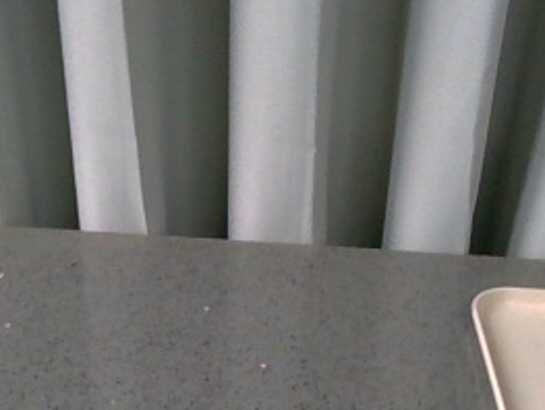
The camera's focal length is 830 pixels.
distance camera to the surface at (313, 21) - 60.9 centimetres.
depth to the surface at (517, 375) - 53.4 centimetres.
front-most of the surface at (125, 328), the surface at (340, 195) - The surface at (125, 328).
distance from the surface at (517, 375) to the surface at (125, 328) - 26.3 centimetres.
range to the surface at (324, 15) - 60.9 centimetres.
